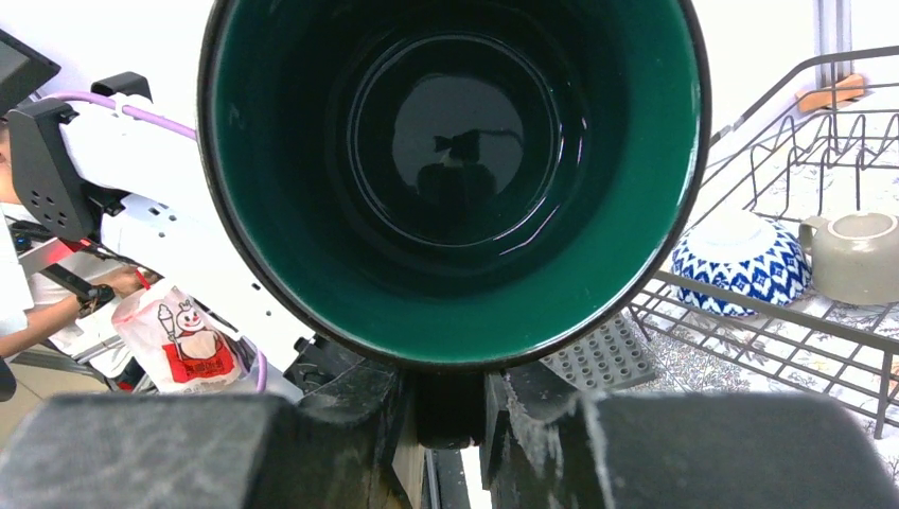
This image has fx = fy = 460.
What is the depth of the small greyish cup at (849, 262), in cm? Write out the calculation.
Actual span ≈ 7.0 cm
Opposite edges: (849, 214), (849, 303)
Span in the image = 303 - 214 = 89 px
Depth = focal length · actual span / span in the image = 460 · 7.0 / 89 = 36.2 cm
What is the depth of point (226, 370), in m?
0.719
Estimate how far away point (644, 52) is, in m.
0.086
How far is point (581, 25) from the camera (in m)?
0.100
